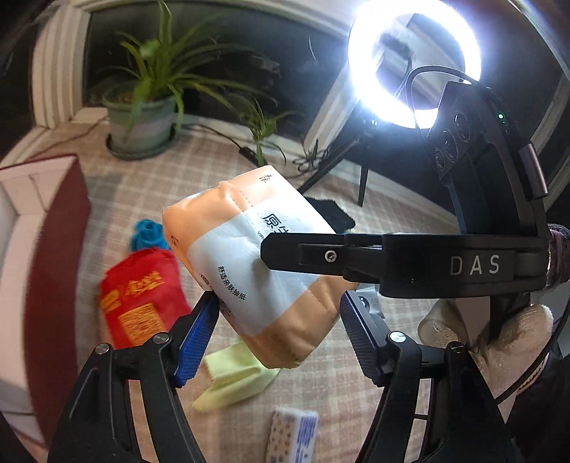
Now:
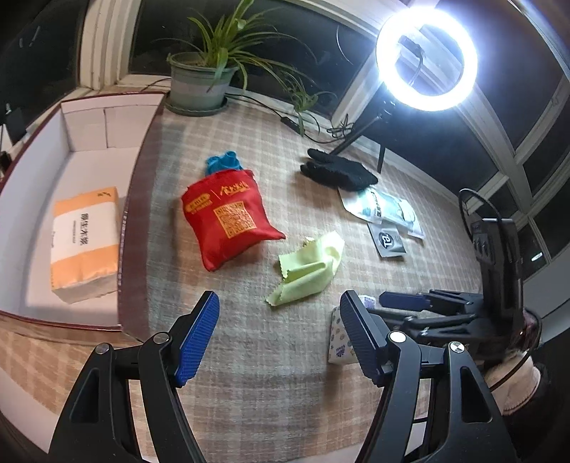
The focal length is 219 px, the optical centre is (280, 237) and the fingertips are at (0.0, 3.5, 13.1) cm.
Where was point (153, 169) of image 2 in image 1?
[77, 243]
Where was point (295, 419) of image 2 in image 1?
out of view
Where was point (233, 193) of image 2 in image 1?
[140, 293]
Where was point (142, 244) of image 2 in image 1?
[67, 339]
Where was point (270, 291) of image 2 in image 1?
[197, 394]
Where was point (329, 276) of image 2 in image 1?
[268, 378]
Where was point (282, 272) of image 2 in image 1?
[210, 375]
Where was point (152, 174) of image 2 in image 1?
[76, 250]
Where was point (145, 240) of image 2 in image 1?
[71, 334]
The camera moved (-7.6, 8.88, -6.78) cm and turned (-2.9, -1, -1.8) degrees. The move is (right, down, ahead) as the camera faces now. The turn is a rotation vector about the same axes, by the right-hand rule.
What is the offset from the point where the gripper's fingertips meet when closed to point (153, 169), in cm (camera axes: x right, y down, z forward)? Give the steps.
Same point in image 1: (77, 243)
Lens distortion: too large to triangulate
Depth ≈ 24.7 cm
Right of the camera ≈ -17.0 cm
Down from the camera ≈ -9.0 cm
Offset = (right, down, depth) - fingertips = (-17.0, -9.0, 24.7) - (0.0, 3.5, 13.1) = (-17.0, -12.5, 11.6) cm
Would the fingertips close on that exact spot? no
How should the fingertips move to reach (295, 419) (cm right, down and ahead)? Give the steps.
Same point in image 1: out of view, so can't triangulate
Depth ≈ 17.0 cm
Right of the camera ≈ 1.6 cm
Down from the camera ≈ 19.1 cm
Offset = (right, down, depth) - fingertips = (1.6, 19.1, 17.0) - (0.0, 3.5, 13.1) = (1.6, 15.6, 3.9) cm
Would the fingertips close on that exact spot? no
